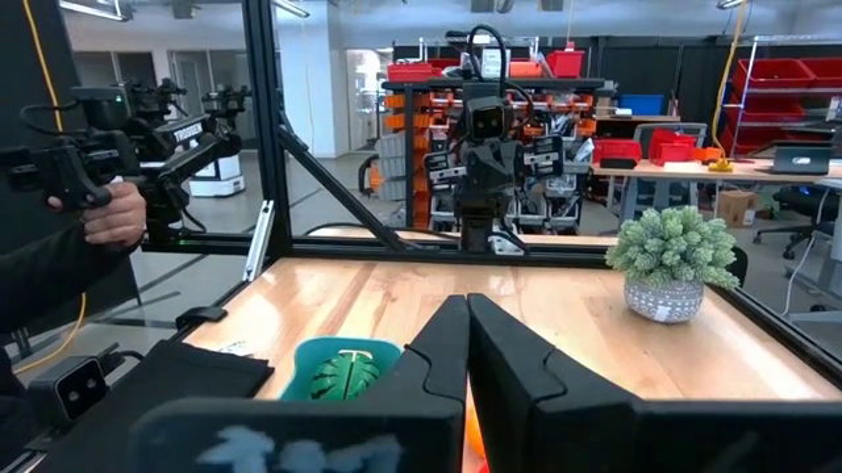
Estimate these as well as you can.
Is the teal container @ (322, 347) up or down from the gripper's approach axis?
down
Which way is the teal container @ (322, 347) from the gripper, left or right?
left
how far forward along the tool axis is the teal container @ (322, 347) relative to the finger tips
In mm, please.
248
